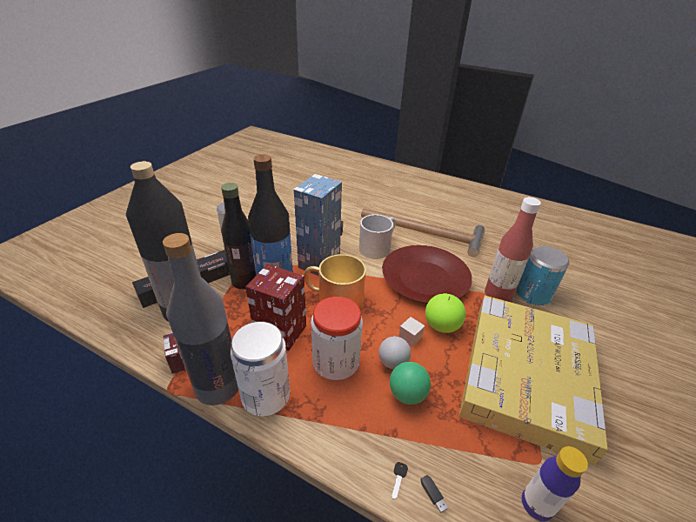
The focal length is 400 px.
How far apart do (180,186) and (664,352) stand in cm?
125.5

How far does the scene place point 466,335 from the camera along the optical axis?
2.571ft

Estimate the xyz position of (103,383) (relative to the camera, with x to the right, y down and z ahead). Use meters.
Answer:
(-1.051, 0.527, 1.733)

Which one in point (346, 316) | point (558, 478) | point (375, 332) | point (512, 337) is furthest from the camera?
point (375, 332)

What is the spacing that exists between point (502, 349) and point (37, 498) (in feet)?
5.345

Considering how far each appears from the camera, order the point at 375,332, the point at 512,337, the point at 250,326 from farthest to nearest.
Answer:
the point at 375,332
the point at 512,337
the point at 250,326

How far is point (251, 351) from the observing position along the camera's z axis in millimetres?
561

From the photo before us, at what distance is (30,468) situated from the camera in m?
1.450

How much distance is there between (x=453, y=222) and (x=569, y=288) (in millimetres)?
333

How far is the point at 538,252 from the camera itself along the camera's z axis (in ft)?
2.683

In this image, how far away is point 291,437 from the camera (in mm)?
613

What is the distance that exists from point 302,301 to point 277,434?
226 mm

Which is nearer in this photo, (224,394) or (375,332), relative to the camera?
(224,394)

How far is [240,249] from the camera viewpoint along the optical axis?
0.800 meters

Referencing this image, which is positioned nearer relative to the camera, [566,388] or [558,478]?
[558,478]

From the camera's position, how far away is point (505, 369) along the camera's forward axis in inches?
26.21

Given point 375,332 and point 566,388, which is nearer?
point 566,388

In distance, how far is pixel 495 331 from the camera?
73.1 cm

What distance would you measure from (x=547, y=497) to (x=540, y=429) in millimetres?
109

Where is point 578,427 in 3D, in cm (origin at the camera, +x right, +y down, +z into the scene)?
(33.7, 24.4, 58.9)

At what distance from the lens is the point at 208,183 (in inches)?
48.42

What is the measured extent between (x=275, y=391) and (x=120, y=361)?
12.32 inches

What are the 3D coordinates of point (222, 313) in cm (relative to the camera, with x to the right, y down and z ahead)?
(-17.7, 7.4, 56.6)
